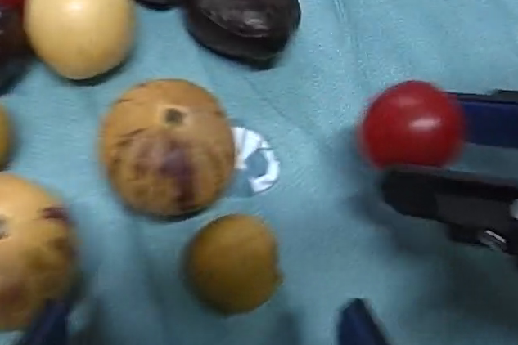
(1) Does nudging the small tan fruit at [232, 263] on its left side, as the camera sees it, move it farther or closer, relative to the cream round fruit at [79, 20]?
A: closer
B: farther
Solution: B
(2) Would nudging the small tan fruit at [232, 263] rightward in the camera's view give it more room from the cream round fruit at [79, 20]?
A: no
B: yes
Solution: B
